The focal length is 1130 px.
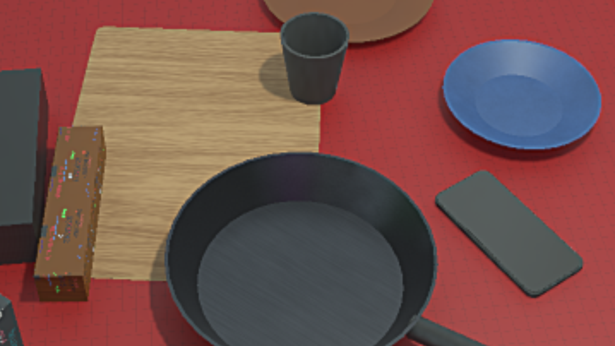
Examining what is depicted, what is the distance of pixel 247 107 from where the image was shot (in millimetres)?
1184

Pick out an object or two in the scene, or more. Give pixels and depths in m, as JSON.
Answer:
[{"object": "plate", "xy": [521, 95], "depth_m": 1.198}]

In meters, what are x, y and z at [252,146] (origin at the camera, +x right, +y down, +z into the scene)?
(-0.056, -0.027, 1.147)

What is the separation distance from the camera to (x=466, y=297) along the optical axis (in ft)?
3.385

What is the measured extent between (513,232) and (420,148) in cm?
13.7

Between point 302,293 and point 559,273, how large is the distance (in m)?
0.233

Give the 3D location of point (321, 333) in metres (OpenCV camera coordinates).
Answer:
(0.012, 0.139, 0.998)

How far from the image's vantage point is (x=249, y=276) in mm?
1036

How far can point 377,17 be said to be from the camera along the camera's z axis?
1.275 meters

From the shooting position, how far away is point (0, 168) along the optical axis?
1.043m

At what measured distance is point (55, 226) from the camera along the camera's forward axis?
3.354ft

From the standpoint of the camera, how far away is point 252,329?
0.998 metres

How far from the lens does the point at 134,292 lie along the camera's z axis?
1027mm
